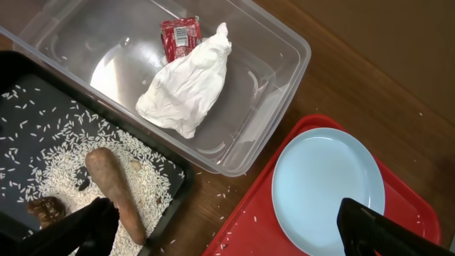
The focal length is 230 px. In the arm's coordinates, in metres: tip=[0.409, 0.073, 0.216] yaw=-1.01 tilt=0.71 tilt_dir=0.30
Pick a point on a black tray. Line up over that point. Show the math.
Black tray: at (178, 177)
Where the gripper would land: (190, 189)
Gap right in the image ~ -0.017 m
Gap up in the image ~ 0.016 m
Image right, in the arm's axes = (cos(yaw), sin(yaw)) = (cos(-1.01), sin(-1.01)) = (0.532, -0.847)
Image up, in the arm's axes = (-sin(yaw), cos(yaw)) = (0.847, 0.532)
Move = gap right * image right + gap up * image up = -0.017 * (0.532, -0.847) + 0.016 * (0.847, 0.532) = (0.005, 0.023) m
Goal = tip + move = (0.409, 0.073) + (0.005, 0.023) = (0.414, 0.096) m
Distance to move = sqrt(0.005**2 + 0.023**2) = 0.024 m
Lined up before the move (within 0.02 m)? 0.024 >= 0.02, so no
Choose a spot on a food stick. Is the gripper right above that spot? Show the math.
Food stick: at (114, 188)
Where the gripper would land: (190, 189)
Gap right in the image ~ -0.090 m
Gap up in the image ~ 0.002 m
Image right, in the arm's axes = (cos(yaw), sin(yaw)) = (cos(-1.01), sin(-1.01)) = (0.532, -0.847)
Image up, in the arm's axes = (-sin(yaw), cos(yaw)) = (0.847, 0.532)
Move = gap right * image right + gap up * image up = -0.090 * (0.532, -0.847) + 0.002 * (0.847, 0.532) = (-0.046, 0.077) m
Goal = tip + move = (0.409, 0.073) + (-0.046, 0.077) = (0.363, 0.150) m
Distance to move = sqrt((-0.046)**2 + 0.077**2) = 0.090 m
Lined up (within 0.02 m)? 0.090 >= 0.02, so no
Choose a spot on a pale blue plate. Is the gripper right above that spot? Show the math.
Pale blue plate: at (327, 188)
Where the gripper would land: (190, 189)
Gap right in the image ~ 0.205 m
Gap up in the image ~ 0.001 m
Image right, in the arm's axes = (cos(yaw), sin(yaw)) = (cos(-1.01), sin(-1.01)) = (0.532, -0.847)
Image up, in the arm's axes = (-sin(yaw), cos(yaw)) = (0.847, 0.532)
Move = gap right * image right + gap up * image up = 0.205 * (0.532, -0.847) + 0.001 * (0.847, 0.532) = (0.110, -0.173) m
Goal = tip + move = (0.409, 0.073) + (0.110, -0.173) = (0.519, -0.100) m
Distance to move = sqrt(0.110**2 + (-0.173)**2) = 0.205 m
Lined up (within 0.02 m)? 0.205 >= 0.02, so no
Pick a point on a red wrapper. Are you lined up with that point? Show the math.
Red wrapper: at (180, 32)
Where the gripper would land: (190, 189)
Gap right in the image ~ -0.026 m
Gap up in the image ~ 0.211 m
Image right, in the arm's axes = (cos(yaw), sin(yaw)) = (cos(-1.01), sin(-1.01)) = (0.532, -0.847)
Image up, in the arm's axes = (-sin(yaw), cos(yaw)) = (0.847, 0.532)
Move = gap right * image right + gap up * image up = -0.026 * (0.532, -0.847) + 0.211 * (0.847, 0.532) = (0.165, 0.134) m
Goal = tip + move = (0.409, 0.073) + (0.165, 0.134) = (0.574, 0.207) m
Distance to move = sqrt(0.165**2 + 0.134**2) = 0.213 m
Lined up (within 0.02 m)? 0.213 >= 0.02, so no
